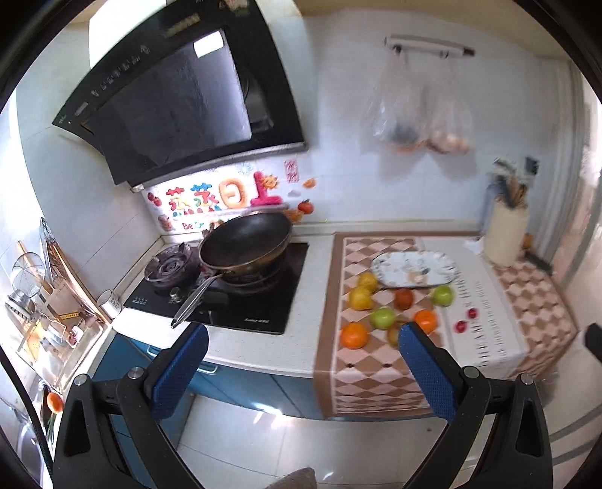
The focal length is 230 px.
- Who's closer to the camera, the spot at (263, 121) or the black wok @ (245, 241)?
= spot at (263, 121)
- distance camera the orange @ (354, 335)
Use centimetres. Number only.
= 47.2
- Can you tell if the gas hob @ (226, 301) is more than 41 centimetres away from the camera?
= yes
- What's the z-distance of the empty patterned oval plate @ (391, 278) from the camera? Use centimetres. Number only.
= 63.3
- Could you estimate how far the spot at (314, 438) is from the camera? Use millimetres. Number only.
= 881
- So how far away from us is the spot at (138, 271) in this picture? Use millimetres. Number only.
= 909
